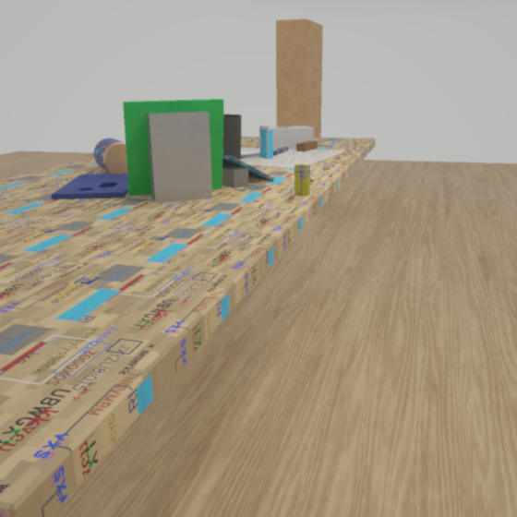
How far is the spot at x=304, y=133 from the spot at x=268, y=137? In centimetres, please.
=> 26.4
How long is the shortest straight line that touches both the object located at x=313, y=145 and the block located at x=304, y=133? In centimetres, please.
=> 2.3
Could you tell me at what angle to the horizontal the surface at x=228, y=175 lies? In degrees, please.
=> 90
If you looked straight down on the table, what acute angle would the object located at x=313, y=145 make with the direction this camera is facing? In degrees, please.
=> 31
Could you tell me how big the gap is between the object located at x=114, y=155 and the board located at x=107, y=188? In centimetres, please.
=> 1.3
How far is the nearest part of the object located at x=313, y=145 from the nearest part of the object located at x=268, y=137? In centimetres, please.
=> 14.3
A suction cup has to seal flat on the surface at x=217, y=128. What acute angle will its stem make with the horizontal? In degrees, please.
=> 13
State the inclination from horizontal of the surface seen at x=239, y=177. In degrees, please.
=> 90
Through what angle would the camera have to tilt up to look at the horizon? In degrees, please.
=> 18
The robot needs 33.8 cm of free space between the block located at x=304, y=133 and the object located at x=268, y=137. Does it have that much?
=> No
